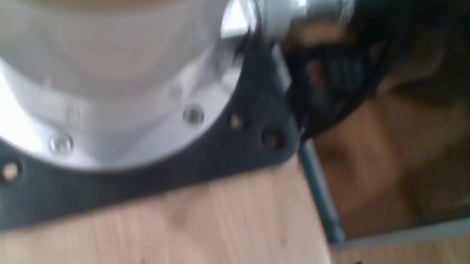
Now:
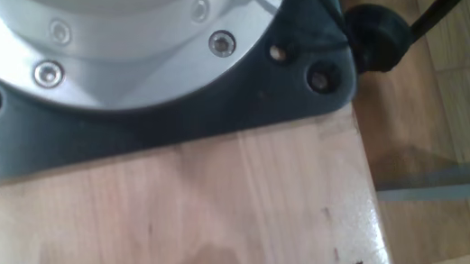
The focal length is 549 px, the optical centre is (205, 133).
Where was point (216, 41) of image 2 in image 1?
[188, 115]
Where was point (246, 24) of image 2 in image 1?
[210, 101]
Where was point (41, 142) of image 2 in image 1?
[54, 197]
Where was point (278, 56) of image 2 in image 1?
[237, 123]
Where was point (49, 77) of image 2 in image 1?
[61, 147]
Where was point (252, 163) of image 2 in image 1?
[221, 206]
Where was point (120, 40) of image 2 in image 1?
[122, 115]
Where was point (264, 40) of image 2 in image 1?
[225, 112]
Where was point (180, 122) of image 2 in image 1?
[164, 174]
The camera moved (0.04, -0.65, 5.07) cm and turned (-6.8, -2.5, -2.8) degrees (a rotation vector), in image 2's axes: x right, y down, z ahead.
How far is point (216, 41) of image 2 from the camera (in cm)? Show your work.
Same point in image 1: (188, 115)
Lens distortion: small
With the camera's turn undone = (188, 115) rotated by (6.8, 2.5, 2.8) degrees = (214, 49)
Parallax in y = 49 - 41 = 8 px, too small to triangulate
Depth ≈ 14.5 cm
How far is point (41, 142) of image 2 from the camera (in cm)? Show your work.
Same point in image 1: (54, 197)
Lens distortion: small
With the camera's turn undone = (54, 197) rotated by (6.8, 2.5, 2.8) degrees = (79, 124)
Parallax in x = 79 - 41 = 38 px
Pixels from centre = 79 - 205 = -126 px
Depth = (focal length * move right - pixels from centre * move ahead) / parallax = (549 * 0.04 - (-126) * 5.07) / 38 = (21.96 - (-638.82)) / 38 = 660.78 / 38 = 17.4 cm
